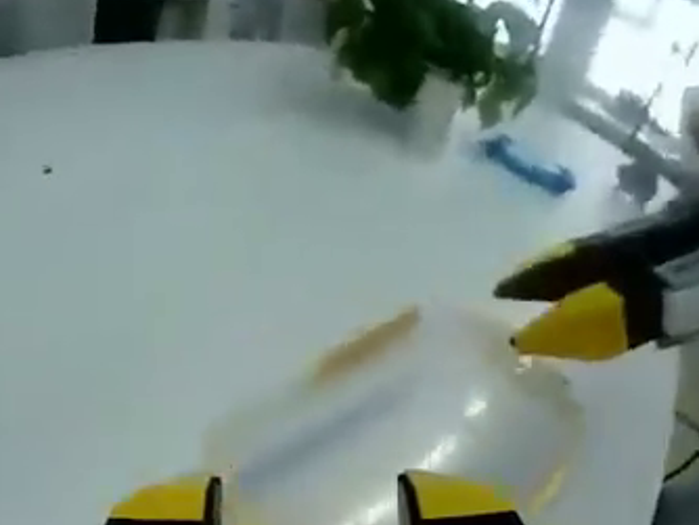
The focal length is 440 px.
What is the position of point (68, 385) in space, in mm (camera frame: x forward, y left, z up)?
(222, 169, -75)

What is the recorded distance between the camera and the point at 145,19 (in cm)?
259.8

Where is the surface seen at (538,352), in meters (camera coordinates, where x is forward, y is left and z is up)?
(0.169, -0.079, -0.036)

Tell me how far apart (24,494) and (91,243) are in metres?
0.22

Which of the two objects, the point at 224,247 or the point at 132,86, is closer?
the point at 224,247

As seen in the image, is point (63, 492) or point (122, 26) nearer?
point (63, 492)

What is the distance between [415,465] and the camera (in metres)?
0.24

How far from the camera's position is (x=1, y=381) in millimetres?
204

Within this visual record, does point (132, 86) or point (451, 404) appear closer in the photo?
point (451, 404)

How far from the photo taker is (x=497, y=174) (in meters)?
0.71

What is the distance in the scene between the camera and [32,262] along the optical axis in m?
0.29

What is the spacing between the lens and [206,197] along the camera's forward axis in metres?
0.43

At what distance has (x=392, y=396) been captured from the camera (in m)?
0.28

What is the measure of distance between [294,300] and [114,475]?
0.19 meters

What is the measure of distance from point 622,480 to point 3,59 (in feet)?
3.87

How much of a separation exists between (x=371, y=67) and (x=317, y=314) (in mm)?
477

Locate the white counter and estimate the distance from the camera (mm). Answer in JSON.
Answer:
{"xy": [49, 289], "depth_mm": 276}

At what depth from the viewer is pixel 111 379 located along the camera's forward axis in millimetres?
238
